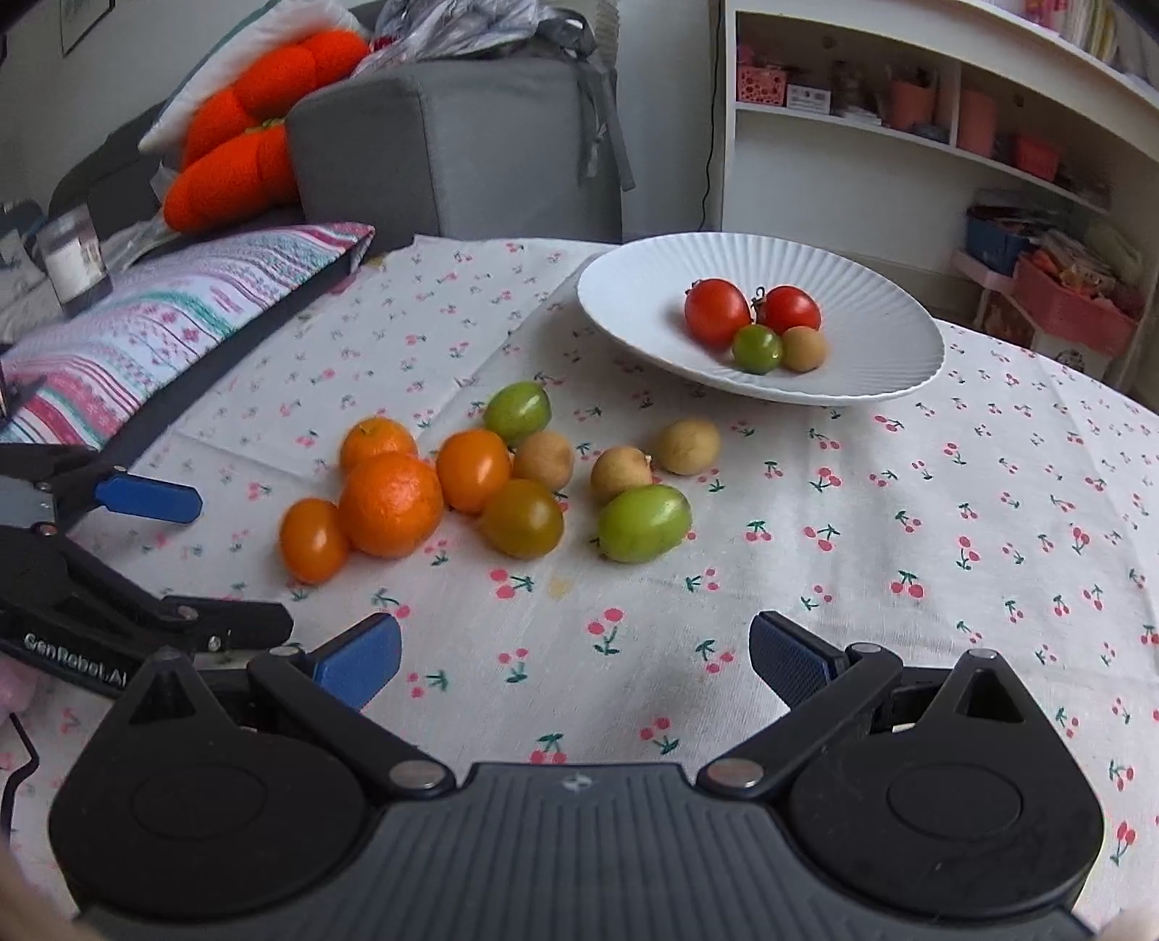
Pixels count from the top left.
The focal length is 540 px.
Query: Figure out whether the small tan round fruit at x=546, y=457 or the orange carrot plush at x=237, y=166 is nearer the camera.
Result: The small tan round fruit, it seems.
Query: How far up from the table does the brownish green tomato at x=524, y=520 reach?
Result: Its top is 0.023 meters up.
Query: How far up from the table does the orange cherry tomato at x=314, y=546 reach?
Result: I'd say 0.025 meters.
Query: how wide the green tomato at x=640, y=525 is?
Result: It's about 0.035 meters across.
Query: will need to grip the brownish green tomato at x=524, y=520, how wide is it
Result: About 0.030 meters, judging by the image.
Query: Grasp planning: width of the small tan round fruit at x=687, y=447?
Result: Probably around 0.028 meters.
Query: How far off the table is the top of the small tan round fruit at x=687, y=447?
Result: It reaches 0.021 meters.
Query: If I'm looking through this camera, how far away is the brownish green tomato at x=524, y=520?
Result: Approximately 0.195 meters.
